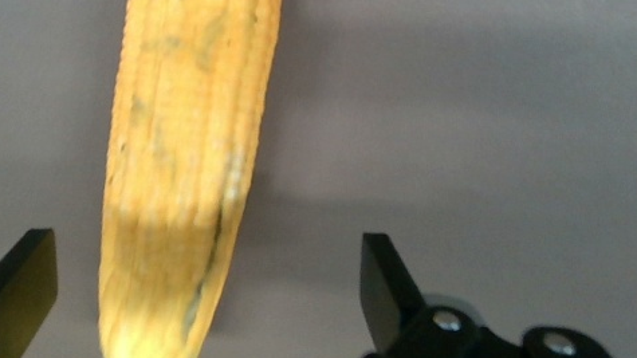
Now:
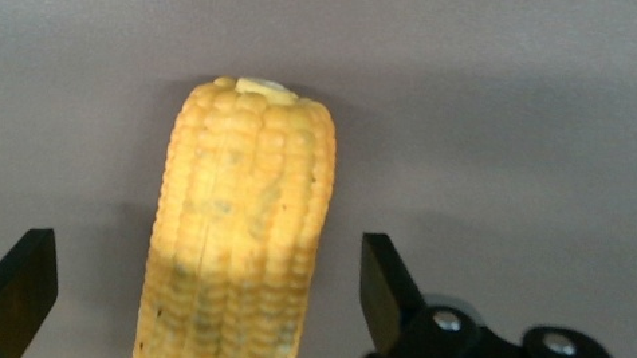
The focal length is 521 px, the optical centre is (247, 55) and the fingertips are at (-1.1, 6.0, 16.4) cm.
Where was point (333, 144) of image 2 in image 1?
out of view
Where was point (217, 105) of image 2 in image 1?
out of view
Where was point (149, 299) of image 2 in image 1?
[115, 139]
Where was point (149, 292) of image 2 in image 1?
[115, 133]
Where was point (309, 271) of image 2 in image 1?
[255, 107]
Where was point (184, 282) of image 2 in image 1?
[142, 115]
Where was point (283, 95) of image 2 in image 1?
out of view
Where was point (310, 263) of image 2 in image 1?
[256, 100]
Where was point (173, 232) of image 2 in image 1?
[132, 74]
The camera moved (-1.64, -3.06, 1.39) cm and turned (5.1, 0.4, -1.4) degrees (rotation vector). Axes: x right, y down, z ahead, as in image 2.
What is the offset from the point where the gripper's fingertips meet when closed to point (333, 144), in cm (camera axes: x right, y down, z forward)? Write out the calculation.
Match in image 1: out of view, so can't triangulate
Depth: about 15.1 cm
Right of the camera = (x - centre x) * depth / focal length = (333 - 247) * 15.1 / 521 = 2.5 cm
Down from the camera = (y - centre y) * depth / focal length = (144 - 55) * 15.1 / 521 = 2.6 cm
Offset = (right, down, depth) - fingertips = (2.5, 2.6, 15.1) - (-1.1, 6.0, 16.4) = (3.6, -3.4, -1.3) cm
Between the fingers? no
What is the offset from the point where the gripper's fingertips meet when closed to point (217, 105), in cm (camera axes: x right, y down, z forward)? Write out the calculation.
Match in image 1: out of view, so can't triangulate
Depth: about 14.4 cm
Right of the camera = (x - centre x) * depth / focal length = (217 - 247) * 14.4 / 521 = -0.8 cm
Down from the camera = (y - centre y) * depth / focal length = (105 - 55) * 14.4 / 521 = 1.4 cm
Offset = (right, down, depth) - fingertips = (-0.8, 1.4, 14.4) - (-1.1, 6.0, 16.4) = (0.3, -4.6, -2.0) cm
Between the fingers? no
